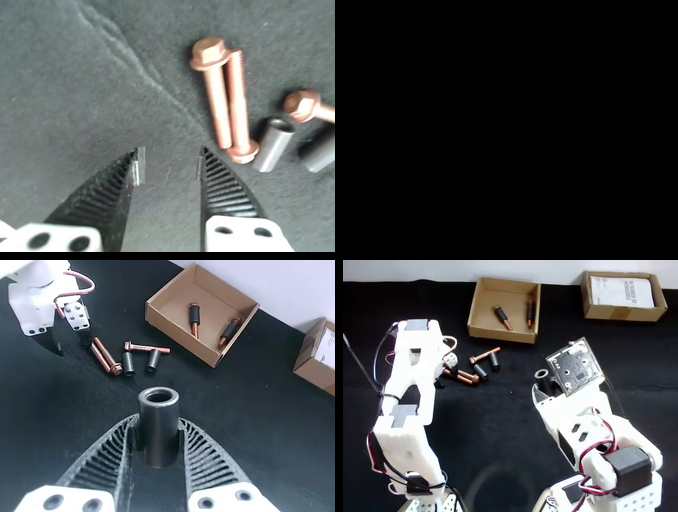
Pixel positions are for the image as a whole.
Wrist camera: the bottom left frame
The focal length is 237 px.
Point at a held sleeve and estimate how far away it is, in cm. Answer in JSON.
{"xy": [158, 412], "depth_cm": 11.2}
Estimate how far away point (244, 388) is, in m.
0.419
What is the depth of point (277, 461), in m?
0.362
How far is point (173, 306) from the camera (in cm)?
48.3
